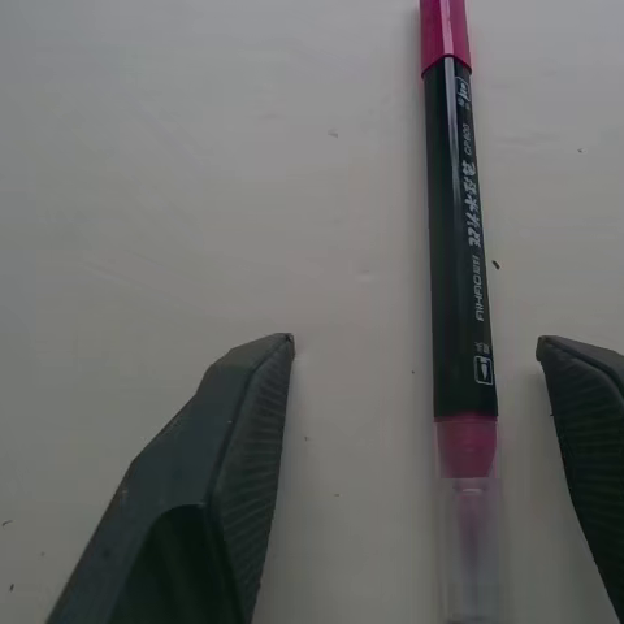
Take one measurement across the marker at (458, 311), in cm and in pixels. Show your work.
Actual size ≈ 1.2 cm
Endpoints: (431, 312), (489, 310)
Apparent size = √((489 - 431)² + (312 - 310)²) = 58 px
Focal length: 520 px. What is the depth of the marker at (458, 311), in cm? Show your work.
Depth = focal length × actual size / apparent size = 520 × 1.2 / 58 = 10.8 cm
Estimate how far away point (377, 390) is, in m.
0.105
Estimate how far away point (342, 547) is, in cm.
9.3
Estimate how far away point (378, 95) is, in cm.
13.1
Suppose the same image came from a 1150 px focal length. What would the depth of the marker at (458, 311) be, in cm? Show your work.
Depth = focal length × actual size / apparent size = 1150 × 1.2 / 58 = 23.8 cm
